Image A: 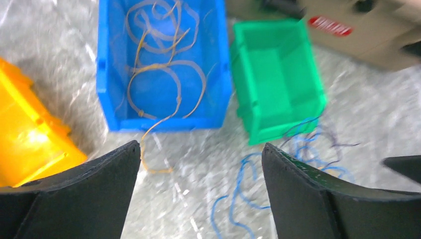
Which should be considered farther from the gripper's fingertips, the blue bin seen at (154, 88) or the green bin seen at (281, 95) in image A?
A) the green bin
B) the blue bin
A
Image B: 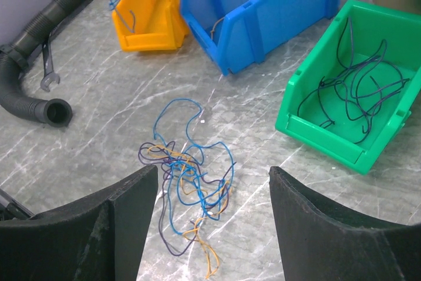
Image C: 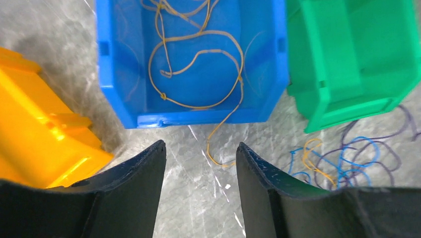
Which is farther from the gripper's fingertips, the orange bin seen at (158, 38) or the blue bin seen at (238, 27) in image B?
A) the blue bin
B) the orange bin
B
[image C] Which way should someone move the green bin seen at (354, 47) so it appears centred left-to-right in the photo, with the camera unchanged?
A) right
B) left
B
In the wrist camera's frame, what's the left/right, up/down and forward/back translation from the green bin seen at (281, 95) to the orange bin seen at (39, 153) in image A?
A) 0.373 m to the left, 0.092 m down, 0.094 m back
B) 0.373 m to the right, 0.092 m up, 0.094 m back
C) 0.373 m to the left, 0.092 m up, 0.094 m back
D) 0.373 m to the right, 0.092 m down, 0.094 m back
A
